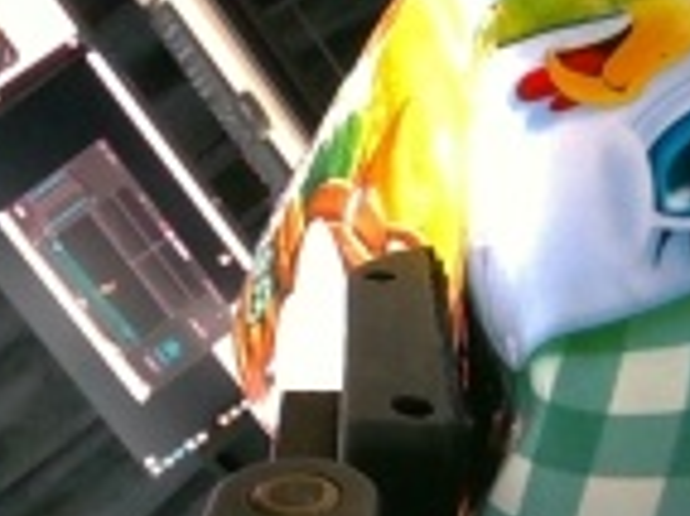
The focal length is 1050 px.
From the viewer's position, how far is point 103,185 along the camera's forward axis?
183.9 cm

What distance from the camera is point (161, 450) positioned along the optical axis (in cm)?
188.1

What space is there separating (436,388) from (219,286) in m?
1.792

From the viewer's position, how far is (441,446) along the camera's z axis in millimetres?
86

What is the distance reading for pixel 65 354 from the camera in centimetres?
186.6

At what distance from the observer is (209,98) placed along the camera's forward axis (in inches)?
71.95

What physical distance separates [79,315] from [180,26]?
20.86 inches

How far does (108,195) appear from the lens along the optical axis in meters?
1.840

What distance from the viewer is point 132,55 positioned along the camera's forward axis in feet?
6.142

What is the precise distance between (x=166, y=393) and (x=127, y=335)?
4.82 inches

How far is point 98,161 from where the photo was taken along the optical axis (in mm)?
1835

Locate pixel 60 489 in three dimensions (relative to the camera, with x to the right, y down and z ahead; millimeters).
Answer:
(-650, 535, 2413)

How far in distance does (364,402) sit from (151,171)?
1.793m

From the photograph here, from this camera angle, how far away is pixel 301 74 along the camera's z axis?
6.817 feet

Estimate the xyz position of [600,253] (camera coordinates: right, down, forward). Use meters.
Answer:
(0.018, 0.000, 0.075)

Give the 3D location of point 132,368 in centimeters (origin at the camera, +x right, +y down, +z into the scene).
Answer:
(-37.2, 19.9, 186.8)
